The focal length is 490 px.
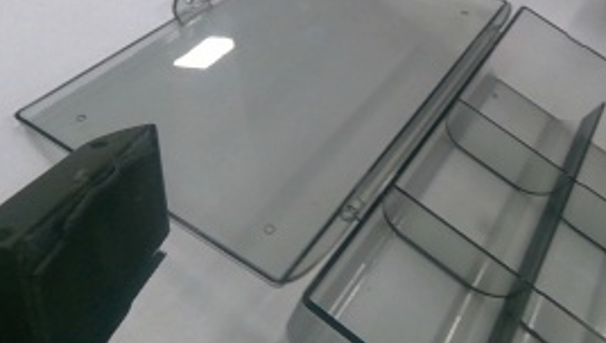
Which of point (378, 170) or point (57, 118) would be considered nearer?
point (378, 170)

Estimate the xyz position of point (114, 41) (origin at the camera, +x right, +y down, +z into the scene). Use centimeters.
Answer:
(-8.2, -5.7, 22.0)

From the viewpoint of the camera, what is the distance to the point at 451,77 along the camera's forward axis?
18.3cm

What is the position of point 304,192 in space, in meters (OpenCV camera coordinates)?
(0.001, 0.008, 0.198)

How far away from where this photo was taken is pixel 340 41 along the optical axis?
9.74 inches

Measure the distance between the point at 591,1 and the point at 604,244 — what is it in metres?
0.20

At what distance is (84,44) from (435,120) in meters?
0.15

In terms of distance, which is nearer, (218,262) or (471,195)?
(218,262)

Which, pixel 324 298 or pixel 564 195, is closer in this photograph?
pixel 324 298

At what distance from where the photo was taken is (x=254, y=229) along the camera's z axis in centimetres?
18.7

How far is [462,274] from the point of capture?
0.620 feet

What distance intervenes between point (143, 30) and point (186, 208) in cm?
9.3

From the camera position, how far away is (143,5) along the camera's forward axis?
234mm

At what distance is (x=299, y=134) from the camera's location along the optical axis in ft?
0.70

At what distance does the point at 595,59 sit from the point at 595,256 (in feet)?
0.29

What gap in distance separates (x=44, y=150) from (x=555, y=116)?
23.4 centimetres

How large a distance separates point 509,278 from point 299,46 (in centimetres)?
14.3

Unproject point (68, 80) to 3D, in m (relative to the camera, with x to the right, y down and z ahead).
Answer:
(-0.094, -0.037, 0.205)

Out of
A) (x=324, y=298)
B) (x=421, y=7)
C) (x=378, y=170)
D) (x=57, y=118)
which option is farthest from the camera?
(x=421, y=7)

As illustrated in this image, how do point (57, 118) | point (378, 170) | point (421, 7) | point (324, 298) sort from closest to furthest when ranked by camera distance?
point (378, 170)
point (324, 298)
point (57, 118)
point (421, 7)

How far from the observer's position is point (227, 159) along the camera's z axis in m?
0.20

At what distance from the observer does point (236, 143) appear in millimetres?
205

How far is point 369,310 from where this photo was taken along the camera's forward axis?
0.576ft
